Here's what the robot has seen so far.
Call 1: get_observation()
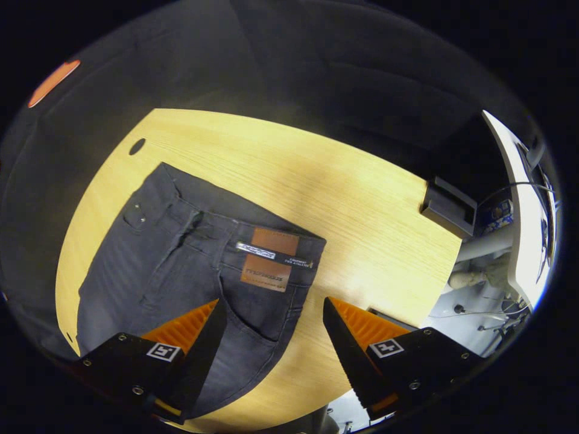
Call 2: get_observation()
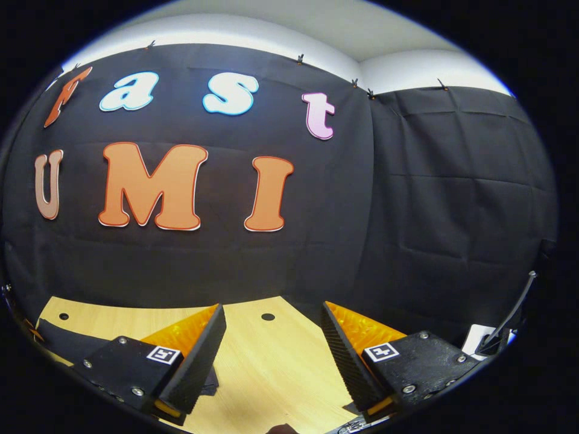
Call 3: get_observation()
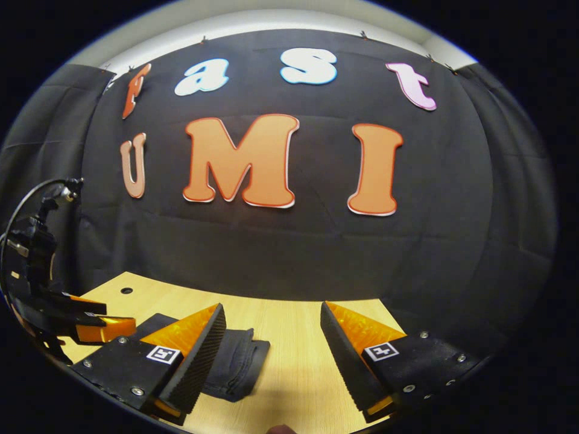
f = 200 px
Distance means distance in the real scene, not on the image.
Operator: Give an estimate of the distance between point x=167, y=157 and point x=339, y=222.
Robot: 59.2 centimeters
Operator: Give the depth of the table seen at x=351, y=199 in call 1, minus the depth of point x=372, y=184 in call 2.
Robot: -71.4 centimeters
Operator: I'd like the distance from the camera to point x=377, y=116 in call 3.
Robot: 45.7 centimeters
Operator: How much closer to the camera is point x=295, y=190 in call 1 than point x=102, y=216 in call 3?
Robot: 33.7 centimeters
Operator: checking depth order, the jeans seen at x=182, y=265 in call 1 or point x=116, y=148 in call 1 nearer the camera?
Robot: the jeans seen at x=182, y=265 in call 1
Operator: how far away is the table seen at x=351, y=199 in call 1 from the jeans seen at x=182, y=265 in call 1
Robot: 21.5 centimeters
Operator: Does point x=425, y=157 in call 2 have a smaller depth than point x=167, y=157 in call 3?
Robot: no
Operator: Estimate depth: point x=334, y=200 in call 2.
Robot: 83.1 centimeters
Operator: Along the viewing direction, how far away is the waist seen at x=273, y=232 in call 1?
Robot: 18.5 centimeters
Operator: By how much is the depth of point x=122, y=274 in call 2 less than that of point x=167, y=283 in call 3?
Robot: 19.5 centimeters
